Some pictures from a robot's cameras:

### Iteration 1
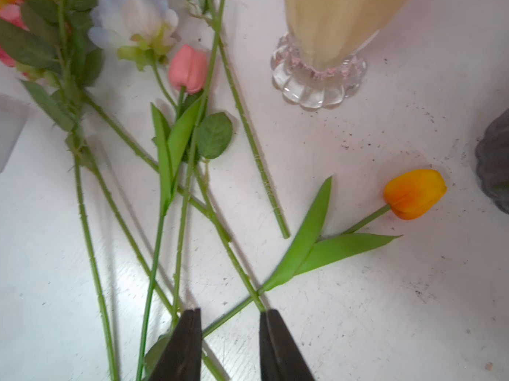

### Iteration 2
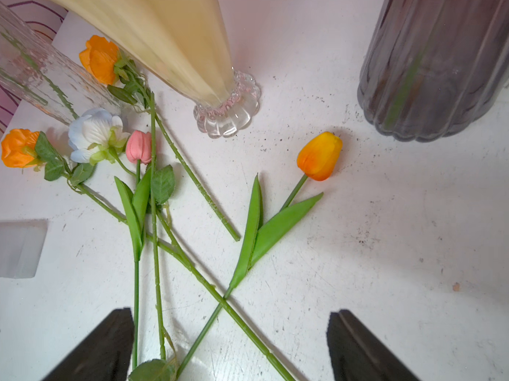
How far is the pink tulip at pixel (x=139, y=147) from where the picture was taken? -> About 32.9 centimetres from the camera.
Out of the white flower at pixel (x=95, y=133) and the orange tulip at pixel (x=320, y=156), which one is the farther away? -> That's the white flower.

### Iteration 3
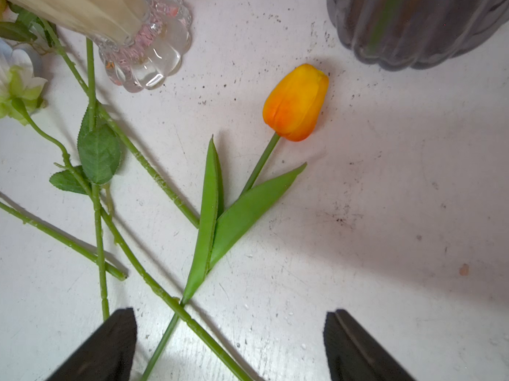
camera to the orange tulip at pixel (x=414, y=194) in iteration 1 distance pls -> Maybe 20.3 centimetres.
